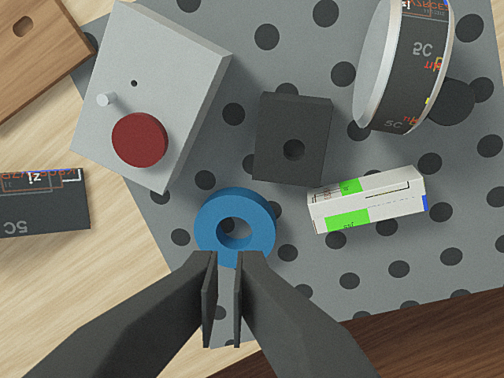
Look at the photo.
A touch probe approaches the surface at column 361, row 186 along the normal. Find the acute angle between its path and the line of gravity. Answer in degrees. 90 degrees
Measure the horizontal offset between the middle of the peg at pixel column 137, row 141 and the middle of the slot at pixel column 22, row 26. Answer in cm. 12.6cm
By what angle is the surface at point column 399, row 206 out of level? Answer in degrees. 0 degrees
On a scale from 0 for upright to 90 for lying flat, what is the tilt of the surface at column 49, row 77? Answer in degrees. 89 degrees
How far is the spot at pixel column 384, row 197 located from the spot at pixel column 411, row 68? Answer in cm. 11.2cm
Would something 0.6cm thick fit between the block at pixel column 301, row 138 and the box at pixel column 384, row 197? yep
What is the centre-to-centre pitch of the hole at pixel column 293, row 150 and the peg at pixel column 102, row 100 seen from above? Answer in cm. 13.5cm
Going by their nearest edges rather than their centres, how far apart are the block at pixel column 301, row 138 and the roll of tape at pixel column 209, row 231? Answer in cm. 2.1cm
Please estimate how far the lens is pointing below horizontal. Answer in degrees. 67 degrees
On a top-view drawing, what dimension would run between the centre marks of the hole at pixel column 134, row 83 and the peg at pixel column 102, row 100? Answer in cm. 2.0cm
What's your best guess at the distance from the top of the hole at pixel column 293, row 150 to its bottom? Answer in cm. 0.9cm
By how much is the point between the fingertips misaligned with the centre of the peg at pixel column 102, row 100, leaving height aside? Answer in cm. 11.5cm
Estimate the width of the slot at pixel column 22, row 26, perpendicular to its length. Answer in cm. 1.0cm
